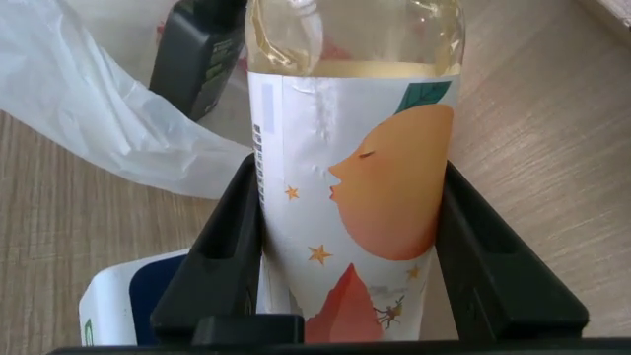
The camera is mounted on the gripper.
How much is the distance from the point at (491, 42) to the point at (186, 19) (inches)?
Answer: 13.0 in.
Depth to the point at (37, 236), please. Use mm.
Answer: 165 mm.
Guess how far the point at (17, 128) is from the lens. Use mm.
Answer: 187 mm.
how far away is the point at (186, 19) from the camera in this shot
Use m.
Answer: 0.205 m.
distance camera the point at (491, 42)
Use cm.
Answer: 36.8 cm.
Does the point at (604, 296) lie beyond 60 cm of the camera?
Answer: No.
